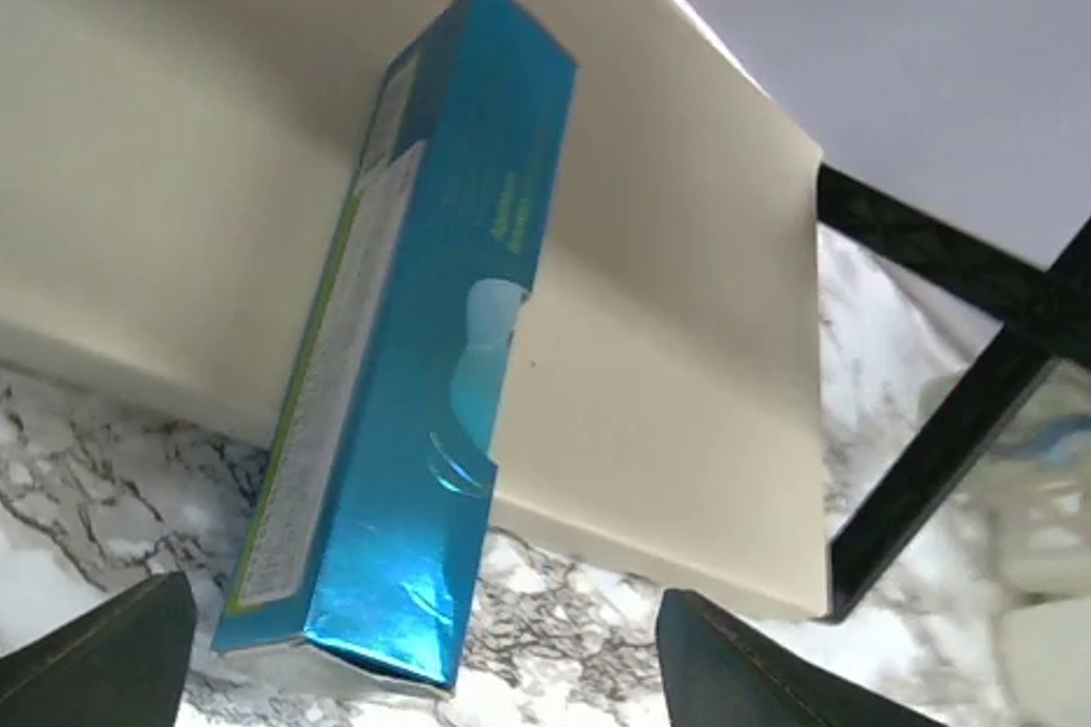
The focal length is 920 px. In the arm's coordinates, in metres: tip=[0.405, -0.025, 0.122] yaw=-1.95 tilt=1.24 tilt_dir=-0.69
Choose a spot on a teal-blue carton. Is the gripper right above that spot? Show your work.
Teal-blue carton: at (351, 592)
Spot straight below the gripper: (299, 633)
Offset right in the image ~ 0.011 m
Offset up in the image ~ 0.009 m
Image right, in the arm's axes = (cos(yaw), sin(yaw)) = (cos(-1.95), sin(-1.95)) = (-0.370, -0.929)
Image up, in the arm's axes = (-sin(yaw), cos(yaw)) = (0.929, -0.370)
Move = offset right * image right + offset up * image up = 0.011 * (-0.370, -0.929) + 0.009 * (0.929, -0.370) = (0.004, -0.014) m
Target = tip + move = (0.405, -0.025) + (0.004, -0.014) = (0.409, -0.039) m
Distance to move = sqrt(0.004**2 + (-0.014)**2) = 0.015 m
Lined up (within 0.02 m)? 0.015 < 0.02, so yes
